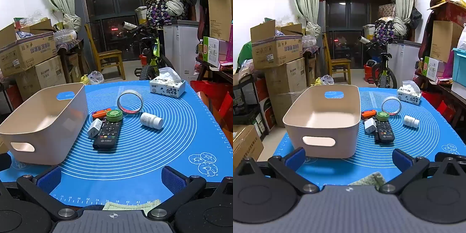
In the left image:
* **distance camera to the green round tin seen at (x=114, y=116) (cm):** 45.9
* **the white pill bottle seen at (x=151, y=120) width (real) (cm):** 3.8
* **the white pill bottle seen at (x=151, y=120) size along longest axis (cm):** 6.9
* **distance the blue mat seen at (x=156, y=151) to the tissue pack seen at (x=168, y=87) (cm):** 32.6
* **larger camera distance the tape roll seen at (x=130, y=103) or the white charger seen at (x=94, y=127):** tape roll
